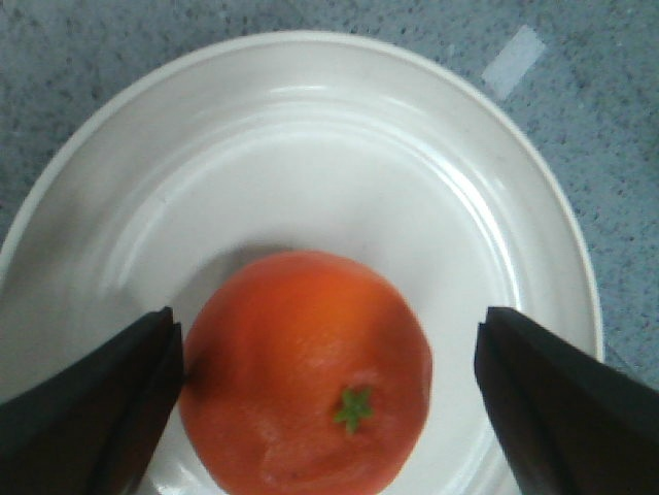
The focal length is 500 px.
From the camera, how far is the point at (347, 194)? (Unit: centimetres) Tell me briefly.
The range from the camera to the point at (347, 194) is 18.7 centimetres.
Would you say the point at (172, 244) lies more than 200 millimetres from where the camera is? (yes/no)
no
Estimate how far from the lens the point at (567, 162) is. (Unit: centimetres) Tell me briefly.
The distance between the lens and the point at (567, 162) is 22.7 centimetres.
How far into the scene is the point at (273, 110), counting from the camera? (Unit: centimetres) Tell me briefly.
From the lens, the point at (273, 110) is about 17.2 centimetres away.
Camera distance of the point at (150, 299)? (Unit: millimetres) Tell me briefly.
From the lens, the point at (150, 299) is about 158 millimetres away.
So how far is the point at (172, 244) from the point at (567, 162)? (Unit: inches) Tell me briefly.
Straight-line distance, the point at (172, 244) to the point at (567, 162): 6.8 inches.
